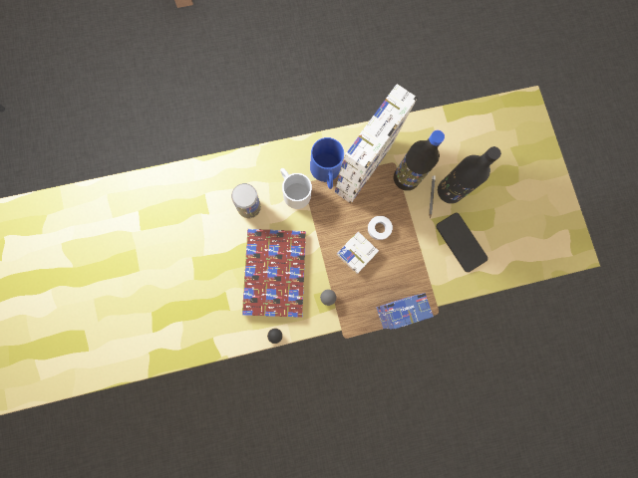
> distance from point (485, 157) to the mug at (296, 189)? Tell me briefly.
From point (485, 157) to the mug at (296, 189) it is 0.51 m.
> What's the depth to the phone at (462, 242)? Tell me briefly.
Measured from the camera, the phone at (462, 242) is 1.29 m away.
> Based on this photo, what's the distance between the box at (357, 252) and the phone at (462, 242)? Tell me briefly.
The box at (357, 252) and the phone at (462, 242) sit about 0.30 m from each other.
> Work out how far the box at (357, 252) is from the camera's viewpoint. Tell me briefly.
The distance between the lens and the box at (357, 252) is 1.26 m.
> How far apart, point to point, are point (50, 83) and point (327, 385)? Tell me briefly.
The Euclidean distance from point (50, 83) to point (327, 385) measures 1.88 m.
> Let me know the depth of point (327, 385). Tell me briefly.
The depth of point (327, 385) is 1.99 m.
